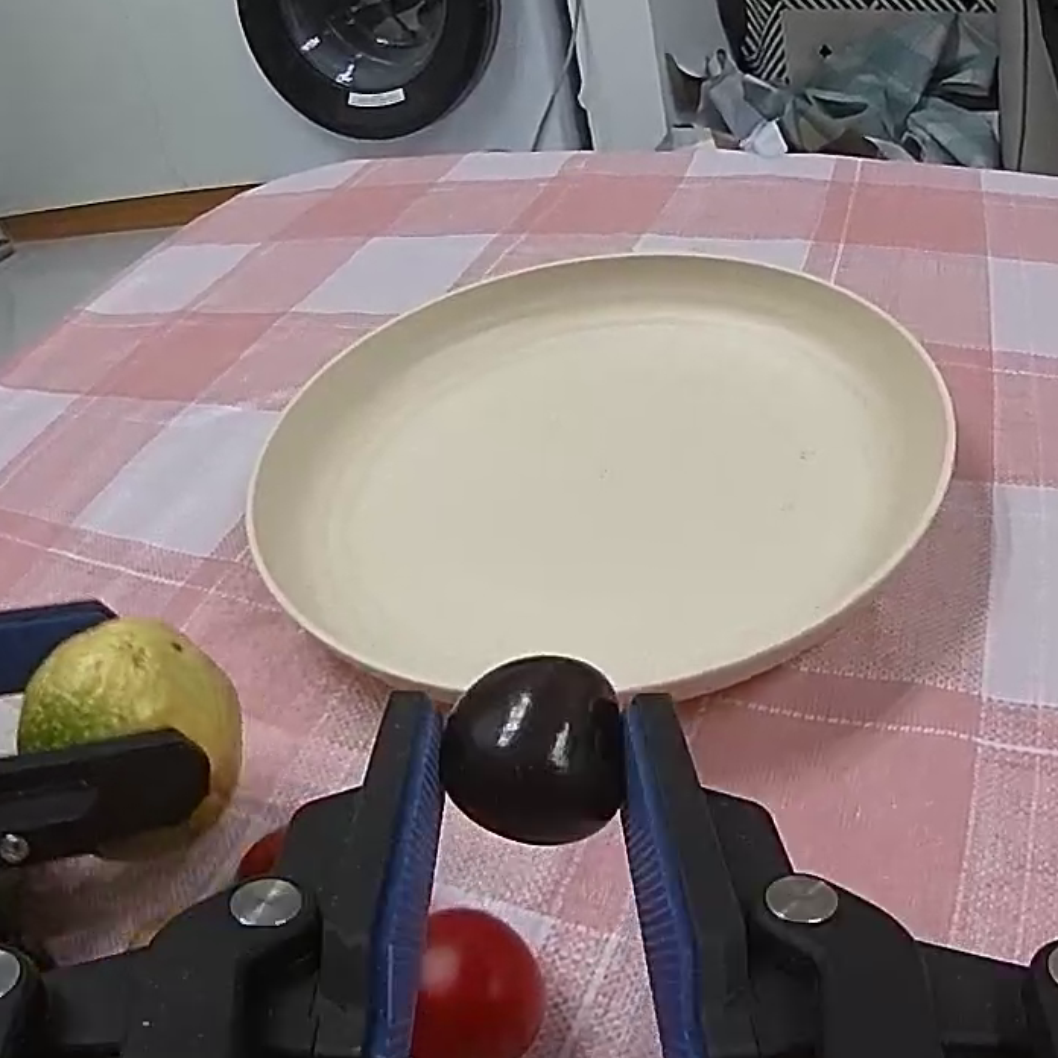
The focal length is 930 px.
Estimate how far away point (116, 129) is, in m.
2.090
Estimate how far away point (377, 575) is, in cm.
25.8
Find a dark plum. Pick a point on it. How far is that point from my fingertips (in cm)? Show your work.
Where the fingertips would meet: at (532, 752), depth ≈ 12.9 cm
Dark plum: at (537, 748), depth ≈ 11.4 cm
Forward = object depth - fingertip depth = 11.4 - 12.9 = -1.5 cm
Right of the fingertips ≈ 0.0 cm
Down from the fingertips ≈ -0.5 cm
Total distance = √(forward² + right² + down²) = √((-1.5)² + 0.0² + (-0.5)²) = 1.6 cm
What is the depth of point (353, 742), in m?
0.217
